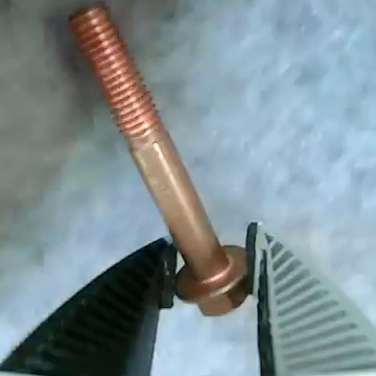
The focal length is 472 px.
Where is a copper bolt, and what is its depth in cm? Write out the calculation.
Position in the image: (160, 159)
Endpoints: (101, 6), (225, 312)
Size in pixels = sqrt((225 - 101)**2 + (312 - 6)**2) = 330 px
Real size ~ 7.5 cm
Depth = focal length * real size / size in pixels = 472 * 7.5 / 330 = 10.7 cm
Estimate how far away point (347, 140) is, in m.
0.12
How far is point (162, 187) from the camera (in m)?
0.10
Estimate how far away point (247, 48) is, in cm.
10.3
